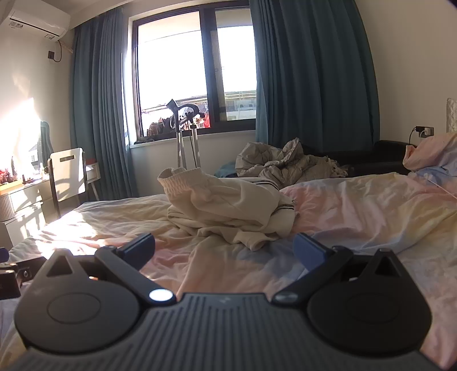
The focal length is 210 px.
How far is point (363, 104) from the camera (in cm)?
160.2
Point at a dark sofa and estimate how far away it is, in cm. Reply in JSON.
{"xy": [382, 153], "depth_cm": 150.4}
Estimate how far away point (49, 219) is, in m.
1.161
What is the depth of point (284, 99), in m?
1.640
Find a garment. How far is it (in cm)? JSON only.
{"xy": [231, 208], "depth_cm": 50.4}
